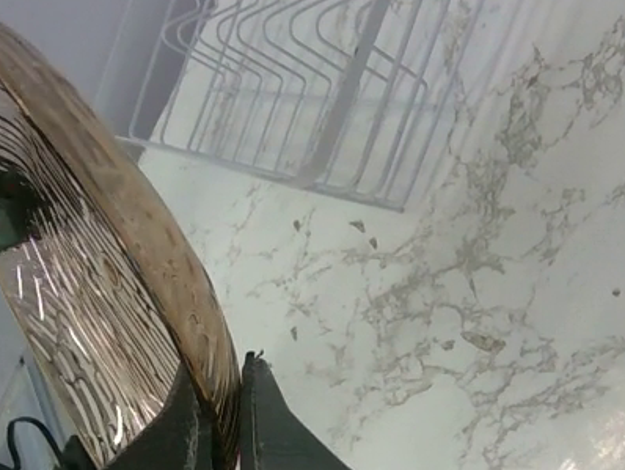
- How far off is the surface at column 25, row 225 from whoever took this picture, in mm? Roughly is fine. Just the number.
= 184
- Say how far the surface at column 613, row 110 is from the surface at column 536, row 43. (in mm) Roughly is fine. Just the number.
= 69
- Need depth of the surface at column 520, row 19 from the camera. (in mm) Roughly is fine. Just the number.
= 397
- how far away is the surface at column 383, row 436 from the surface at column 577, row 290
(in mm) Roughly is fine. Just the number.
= 139
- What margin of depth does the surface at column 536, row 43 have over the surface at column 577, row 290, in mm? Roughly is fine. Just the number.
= 59
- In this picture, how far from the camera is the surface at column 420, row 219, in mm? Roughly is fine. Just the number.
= 404
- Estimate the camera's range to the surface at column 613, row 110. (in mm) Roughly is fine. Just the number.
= 341
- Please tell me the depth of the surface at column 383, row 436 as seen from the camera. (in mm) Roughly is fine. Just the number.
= 375
